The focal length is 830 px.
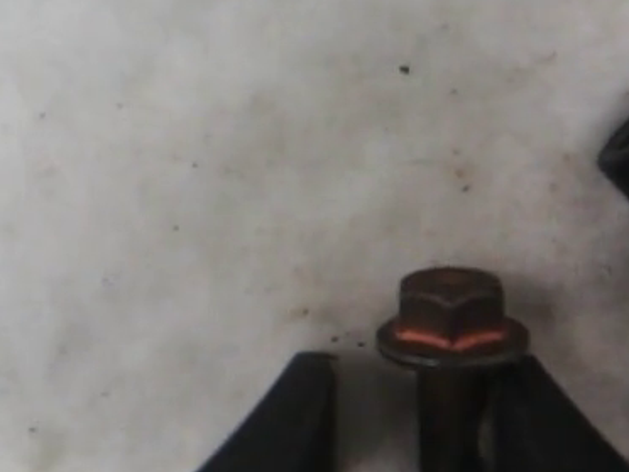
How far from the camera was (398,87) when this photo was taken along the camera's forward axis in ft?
0.385

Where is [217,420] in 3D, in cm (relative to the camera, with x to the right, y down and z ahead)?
(-1.4, 2.7, 12.7)

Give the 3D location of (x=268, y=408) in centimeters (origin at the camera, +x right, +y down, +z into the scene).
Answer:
(-0.5, 2.0, 9.8)

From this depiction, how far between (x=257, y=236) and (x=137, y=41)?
32 millimetres

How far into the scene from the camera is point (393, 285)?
0.122 metres

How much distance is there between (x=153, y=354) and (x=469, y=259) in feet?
0.158

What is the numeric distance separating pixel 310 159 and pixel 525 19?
0.120ft

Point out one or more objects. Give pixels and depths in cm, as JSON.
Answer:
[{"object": "white bench", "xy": [159, 60], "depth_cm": 12.0}, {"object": "copper-coloured hex-head bolt", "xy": [452, 464], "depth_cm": 11.3}]

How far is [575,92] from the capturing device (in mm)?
115

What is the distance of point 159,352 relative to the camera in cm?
12.6

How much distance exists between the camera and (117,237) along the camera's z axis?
0.408 feet

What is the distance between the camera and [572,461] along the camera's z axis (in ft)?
0.279

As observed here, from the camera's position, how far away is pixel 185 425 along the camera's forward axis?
128mm

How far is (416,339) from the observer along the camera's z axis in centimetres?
11.0

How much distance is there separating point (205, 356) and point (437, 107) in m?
0.049
